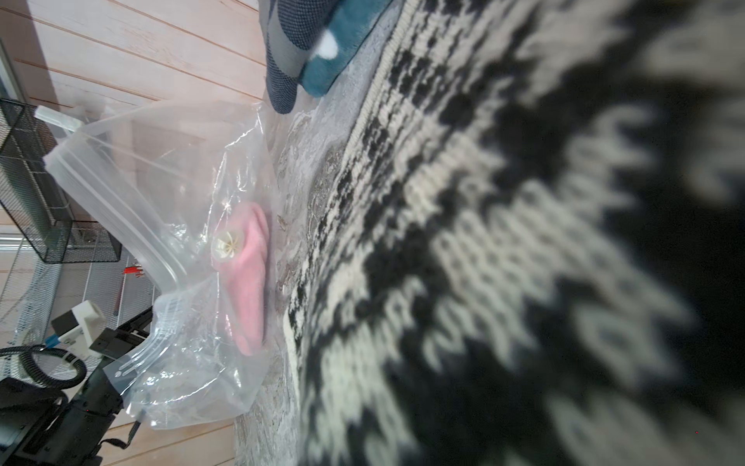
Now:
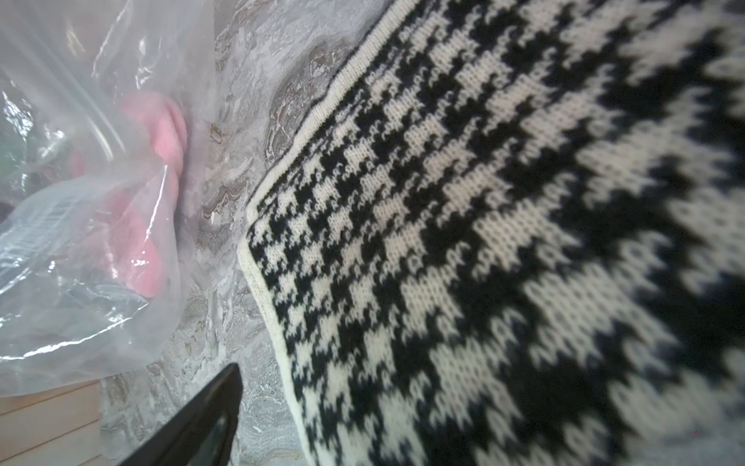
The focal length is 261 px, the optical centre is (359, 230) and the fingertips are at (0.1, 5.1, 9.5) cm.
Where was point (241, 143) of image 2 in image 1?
[295, 229]
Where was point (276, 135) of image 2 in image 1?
[312, 221]
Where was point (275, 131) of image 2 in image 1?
[311, 218]
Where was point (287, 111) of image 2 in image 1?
[316, 202]
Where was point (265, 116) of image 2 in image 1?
[305, 207]
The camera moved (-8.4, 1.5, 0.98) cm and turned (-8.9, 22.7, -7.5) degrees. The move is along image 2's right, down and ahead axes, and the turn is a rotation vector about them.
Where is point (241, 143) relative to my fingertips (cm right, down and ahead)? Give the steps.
Same point in image 1: (295, 229)
Lens distortion: small
With the camera's turn undone = (295, 229) rotated by (8.9, -22.7, 7.5) degrees = (168, 165)
Disparity in x = 168 - 241 = -73 px
Pixels from centre = 168 - 359 = -191 px
Depth = (focal length · move right - pixels from centre · move ahead) / disparity = (261 · (-8.4) - (-191) · 0.98) / (-73) = (-2192.4 - (-187.18)) / (-73) = -2005.22 / (-73) = 27.5 cm
Right of the camera ≈ -12.3 cm
Down from the camera ≈ -8.5 cm
Offset = (right, down, depth) - fingertips = (-12.3, -8.5, 27.5) - (0.1, 5.1, 9.5) = (-12.4, -13.6, 18.0) cm
Is that point where the fingertips would close? no
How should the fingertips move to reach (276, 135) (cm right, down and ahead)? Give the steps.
Same point in image 1: (312, 221)
Lens distortion: small
With the camera's turn undone = (312, 221) rotated by (8.9, -22.7, 7.5) degrees = (193, 159)
Disparity in x = 193 - 276 = -83 px
Pixels from centre = 193 - 359 = -166 px
Depth = (focal length · move right - pixels from centre · move ahead) / disparity = (261 · (-8.4) - (-166) · 0.98) / (-83) = (-2192.4 - (-162.68)) / (-83) = -2029.72 / (-83) = 24.5 cm
Right of the camera ≈ -7.7 cm
Down from the camera ≈ -8.3 cm
Offset = (right, down, depth) - fingertips = (-7.7, -8.3, 24.5) - (0.1, 5.1, 9.5) = (-7.8, -13.4, 15.0) cm
Is that point where the fingertips would close? no
